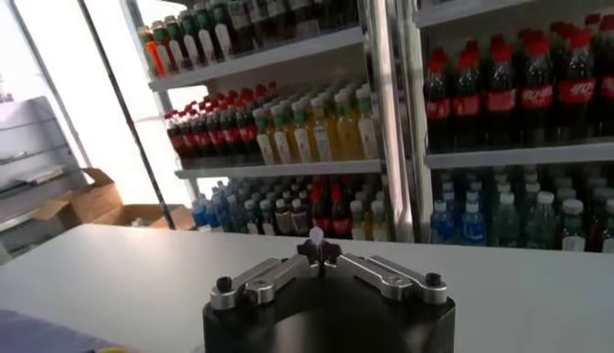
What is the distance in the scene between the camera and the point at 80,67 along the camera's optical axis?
231.5 cm

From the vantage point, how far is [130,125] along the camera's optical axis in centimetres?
120.7

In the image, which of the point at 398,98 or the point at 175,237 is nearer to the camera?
the point at 175,237

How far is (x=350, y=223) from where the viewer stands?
41.34 inches

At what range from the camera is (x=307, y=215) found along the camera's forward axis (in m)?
1.105

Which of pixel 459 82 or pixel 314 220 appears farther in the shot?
pixel 314 220

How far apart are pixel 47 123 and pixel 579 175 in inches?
142.82

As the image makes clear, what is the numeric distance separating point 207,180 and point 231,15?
1.404 metres

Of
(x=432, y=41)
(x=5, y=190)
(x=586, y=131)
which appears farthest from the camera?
(x=5, y=190)

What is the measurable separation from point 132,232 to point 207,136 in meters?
0.607

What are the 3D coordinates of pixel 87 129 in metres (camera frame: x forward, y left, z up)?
(2.604, 1.838, 0.415)

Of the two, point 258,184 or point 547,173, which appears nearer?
point 547,173

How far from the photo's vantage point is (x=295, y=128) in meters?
1.009

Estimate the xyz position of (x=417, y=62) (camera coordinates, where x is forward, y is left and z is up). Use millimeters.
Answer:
(803, -272, 298)

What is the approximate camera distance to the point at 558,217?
0.780m

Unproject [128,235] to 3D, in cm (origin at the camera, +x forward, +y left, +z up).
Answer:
(64.0, 36.9, -11.2)

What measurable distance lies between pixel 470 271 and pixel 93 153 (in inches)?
123.99

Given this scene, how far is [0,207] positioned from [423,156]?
3165 mm

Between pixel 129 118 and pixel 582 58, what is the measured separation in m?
1.364

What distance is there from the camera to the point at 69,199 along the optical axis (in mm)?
2452

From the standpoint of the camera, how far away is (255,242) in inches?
19.85

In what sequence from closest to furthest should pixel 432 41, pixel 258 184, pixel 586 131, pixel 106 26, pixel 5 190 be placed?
pixel 586 131 < pixel 432 41 < pixel 258 184 < pixel 106 26 < pixel 5 190

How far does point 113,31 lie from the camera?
79.40 inches
